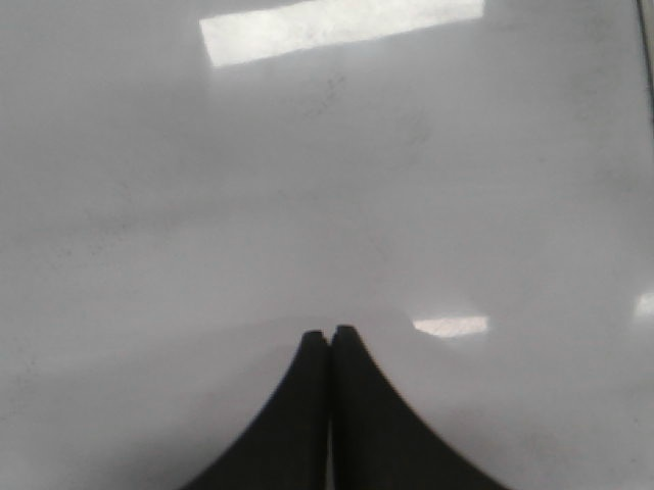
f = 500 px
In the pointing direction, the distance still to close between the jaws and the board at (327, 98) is 4.9 centimeters.
